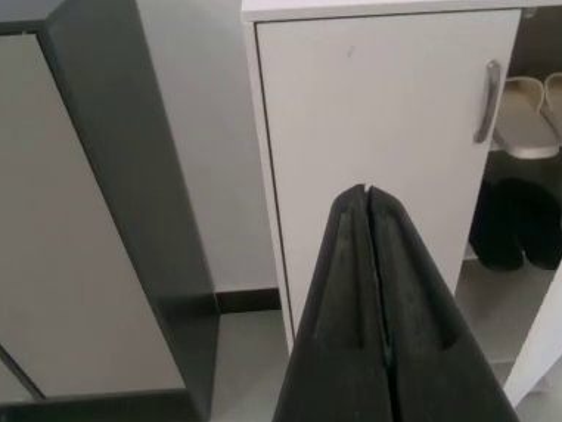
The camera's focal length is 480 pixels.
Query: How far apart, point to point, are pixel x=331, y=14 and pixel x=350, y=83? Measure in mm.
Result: The actual distance between pixel x=331, y=14 and pixel x=350, y=83 is close to 76 millimeters.
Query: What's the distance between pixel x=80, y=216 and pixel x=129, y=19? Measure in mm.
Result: A string stretched from pixel x=80, y=216 to pixel x=129, y=19 would measure 293 millimeters.
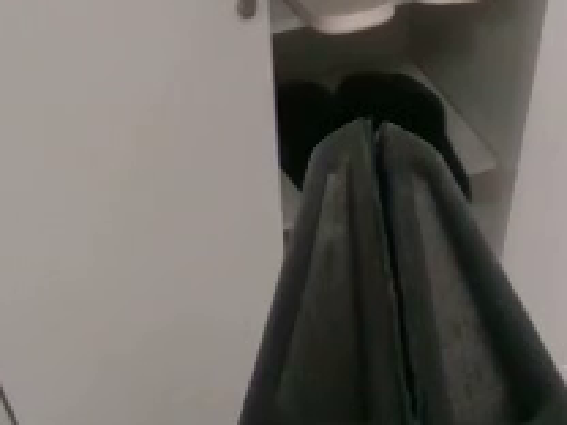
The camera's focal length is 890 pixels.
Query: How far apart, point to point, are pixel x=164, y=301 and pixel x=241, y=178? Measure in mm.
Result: The actual distance between pixel x=164, y=301 and pixel x=241, y=178 is close to 139 millimeters.
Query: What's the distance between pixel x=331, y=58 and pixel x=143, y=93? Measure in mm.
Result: A string stretched from pixel x=331, y=58 to pixel x=143, y=93 would measure 408 millimeters.
